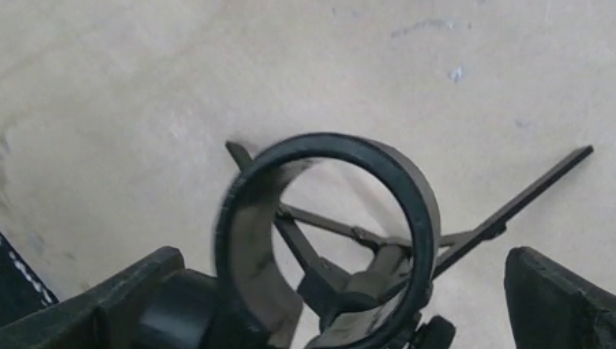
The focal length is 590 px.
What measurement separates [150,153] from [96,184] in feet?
0.116

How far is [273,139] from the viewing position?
280 mm

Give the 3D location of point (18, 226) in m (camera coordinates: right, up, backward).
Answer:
(-0.153, -0.028, -0.324)

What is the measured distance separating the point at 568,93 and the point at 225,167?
15.8cm

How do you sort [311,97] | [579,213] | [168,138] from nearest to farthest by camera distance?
[579,213], [311,97], [168,138]

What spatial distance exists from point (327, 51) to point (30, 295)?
20.6 cm

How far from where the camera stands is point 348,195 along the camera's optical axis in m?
0.273

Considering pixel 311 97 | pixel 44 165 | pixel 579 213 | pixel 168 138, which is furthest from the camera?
pixel 44 165

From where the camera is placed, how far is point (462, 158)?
0.845 feet

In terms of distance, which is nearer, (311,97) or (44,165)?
(311,97)

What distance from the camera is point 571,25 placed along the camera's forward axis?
0.239 meters

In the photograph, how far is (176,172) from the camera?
295 millimetres

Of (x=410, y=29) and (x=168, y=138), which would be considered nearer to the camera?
(x=410, y=29)

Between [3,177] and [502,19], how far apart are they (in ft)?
0.861

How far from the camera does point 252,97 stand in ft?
0.918

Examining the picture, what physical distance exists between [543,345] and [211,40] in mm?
213

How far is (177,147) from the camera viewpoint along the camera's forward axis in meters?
0.293

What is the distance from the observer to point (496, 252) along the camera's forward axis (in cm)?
25.8

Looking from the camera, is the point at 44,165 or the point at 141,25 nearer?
the point at 141,25

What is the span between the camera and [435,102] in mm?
258

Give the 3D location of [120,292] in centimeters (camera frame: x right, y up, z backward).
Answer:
(-3.4, -2.2, -11.1)

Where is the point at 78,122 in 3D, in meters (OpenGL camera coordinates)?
(-0.114, 0.026, -0.307)

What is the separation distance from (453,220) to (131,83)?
0.548ft
